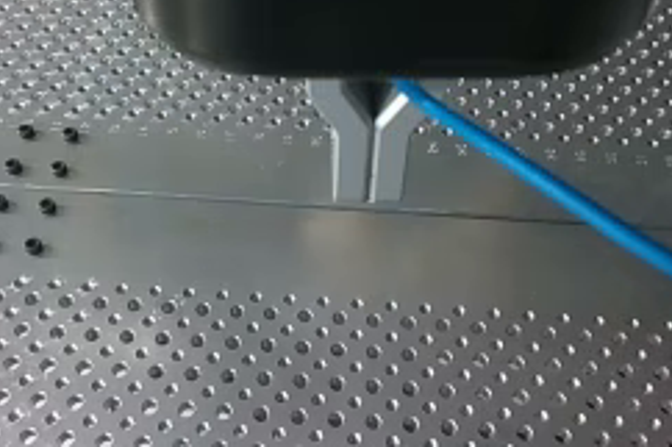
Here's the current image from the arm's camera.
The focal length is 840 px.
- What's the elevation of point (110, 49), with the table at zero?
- 0.0 centimetres
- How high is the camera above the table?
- 43.9 centimetres
